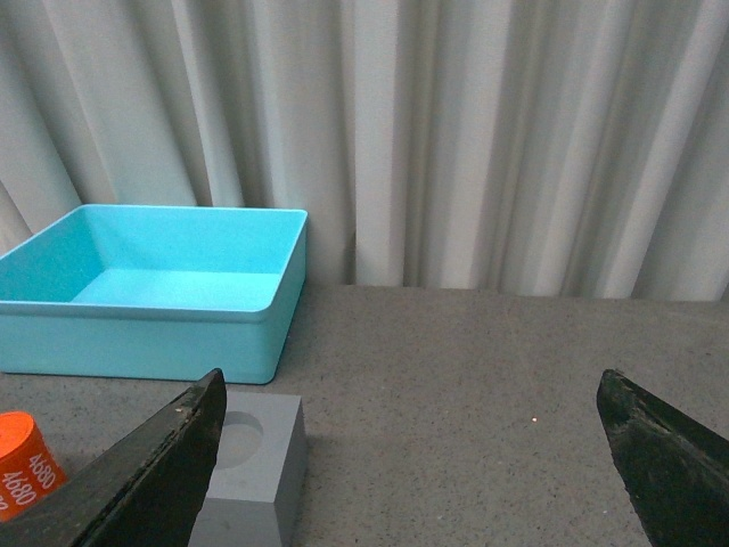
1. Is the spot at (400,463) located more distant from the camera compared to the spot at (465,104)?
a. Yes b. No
b
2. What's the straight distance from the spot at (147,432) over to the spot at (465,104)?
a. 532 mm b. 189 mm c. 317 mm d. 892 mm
a
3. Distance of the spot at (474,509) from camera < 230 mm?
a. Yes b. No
b
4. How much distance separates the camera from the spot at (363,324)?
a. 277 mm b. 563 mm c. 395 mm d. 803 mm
b
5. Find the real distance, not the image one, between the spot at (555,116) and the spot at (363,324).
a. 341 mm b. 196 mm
a
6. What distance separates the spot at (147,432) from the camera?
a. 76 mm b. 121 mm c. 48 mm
a
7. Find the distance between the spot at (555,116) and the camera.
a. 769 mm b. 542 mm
b
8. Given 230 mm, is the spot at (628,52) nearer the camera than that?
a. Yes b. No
b
